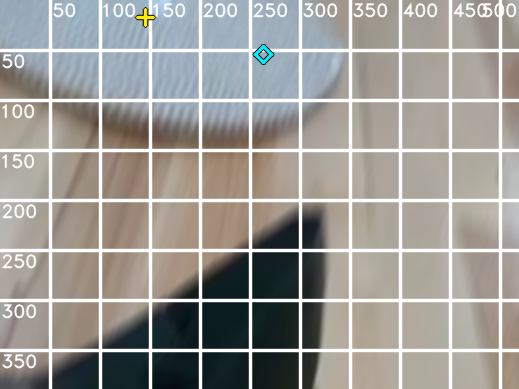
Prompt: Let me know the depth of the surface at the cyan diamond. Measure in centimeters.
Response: Somewhere near 38.9 centimeters.

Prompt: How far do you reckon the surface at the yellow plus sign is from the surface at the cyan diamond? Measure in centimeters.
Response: Around 6.1 centimeters.

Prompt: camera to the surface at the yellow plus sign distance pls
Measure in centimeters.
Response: 38.2 centimeters.

